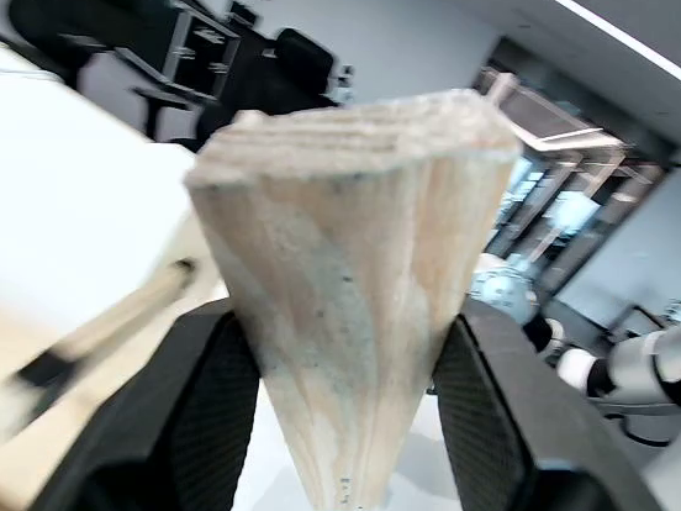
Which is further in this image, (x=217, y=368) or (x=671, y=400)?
(x=671, y=400)

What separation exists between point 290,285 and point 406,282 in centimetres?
2.0

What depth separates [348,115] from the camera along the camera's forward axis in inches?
2.47

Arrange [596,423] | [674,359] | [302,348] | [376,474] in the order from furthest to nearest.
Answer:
1. [674,359]
2. [376,474]
3. [302,348]
4. [596,423]

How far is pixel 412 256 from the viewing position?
2.38 inches

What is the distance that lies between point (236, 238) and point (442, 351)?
0.05 meters

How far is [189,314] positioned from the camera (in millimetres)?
75

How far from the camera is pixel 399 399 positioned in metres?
0.09

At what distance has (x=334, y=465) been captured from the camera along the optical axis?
10.7 centimetres

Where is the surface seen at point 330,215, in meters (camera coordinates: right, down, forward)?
(-0.002, -0.006, 0.057)

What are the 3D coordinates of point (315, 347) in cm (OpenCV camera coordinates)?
(-0.5, 1.8, 7.2)

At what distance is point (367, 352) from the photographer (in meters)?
0.07

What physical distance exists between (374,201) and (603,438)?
1.78 inches

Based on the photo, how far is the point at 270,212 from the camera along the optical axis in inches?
2.27

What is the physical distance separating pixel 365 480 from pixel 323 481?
0.044 ft

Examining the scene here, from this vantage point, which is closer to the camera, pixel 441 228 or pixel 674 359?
pixel 441 228

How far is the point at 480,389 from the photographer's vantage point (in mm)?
59

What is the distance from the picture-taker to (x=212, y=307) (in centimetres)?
7.7

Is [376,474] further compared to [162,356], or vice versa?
[376,474]

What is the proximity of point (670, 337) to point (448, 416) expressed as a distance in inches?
15.34

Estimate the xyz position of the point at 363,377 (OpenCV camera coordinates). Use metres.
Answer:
(0.005, 0.026, 0.077)

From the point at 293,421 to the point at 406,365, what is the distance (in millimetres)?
38

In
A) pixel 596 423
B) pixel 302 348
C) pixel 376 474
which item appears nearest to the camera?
pixel 596 423
